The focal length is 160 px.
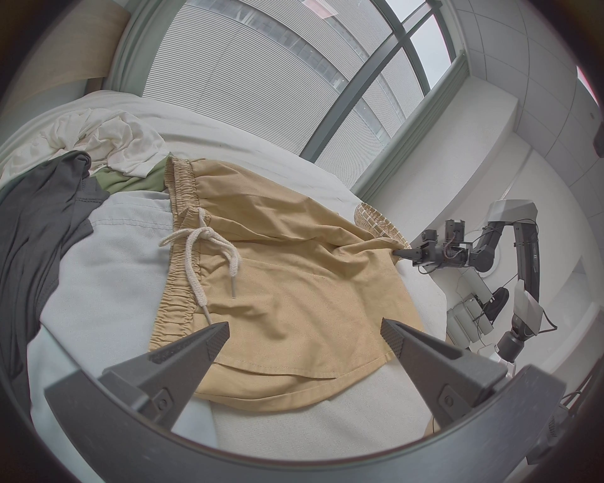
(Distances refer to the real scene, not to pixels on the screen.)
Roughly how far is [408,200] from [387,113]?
1.012 meters

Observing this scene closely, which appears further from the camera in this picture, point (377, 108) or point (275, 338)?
point (377, 108)

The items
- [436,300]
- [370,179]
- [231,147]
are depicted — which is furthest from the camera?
[370,179]

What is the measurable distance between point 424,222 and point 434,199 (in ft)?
0.957

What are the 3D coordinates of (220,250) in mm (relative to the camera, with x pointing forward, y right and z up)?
(168, -90, -10)

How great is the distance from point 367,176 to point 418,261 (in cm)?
159.1

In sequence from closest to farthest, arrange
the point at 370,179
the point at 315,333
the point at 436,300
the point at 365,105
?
the point at 315,333, the point at 436,300, the point at 365,105, the point at 370,179

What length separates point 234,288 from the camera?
0.151 metres

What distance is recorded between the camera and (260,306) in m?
0.154

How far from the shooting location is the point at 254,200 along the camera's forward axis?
217 mm

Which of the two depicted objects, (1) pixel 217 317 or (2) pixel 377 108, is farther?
(2) pixel 377 108

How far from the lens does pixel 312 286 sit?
24.3 cm

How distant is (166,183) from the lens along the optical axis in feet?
0.646

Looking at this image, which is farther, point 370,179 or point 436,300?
point 370,179

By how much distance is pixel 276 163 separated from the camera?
2.088 ft

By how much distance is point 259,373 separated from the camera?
0.110 meters

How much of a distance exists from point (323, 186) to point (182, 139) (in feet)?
2.093

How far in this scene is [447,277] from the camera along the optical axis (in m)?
1.854

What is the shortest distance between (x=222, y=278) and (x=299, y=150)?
57.48 inches

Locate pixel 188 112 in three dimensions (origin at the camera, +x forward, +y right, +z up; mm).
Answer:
(567, -563, 639)

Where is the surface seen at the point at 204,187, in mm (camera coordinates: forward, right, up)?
(194, -131, 74)

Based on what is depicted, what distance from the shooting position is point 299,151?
134.8cm

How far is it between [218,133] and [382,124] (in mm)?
1595
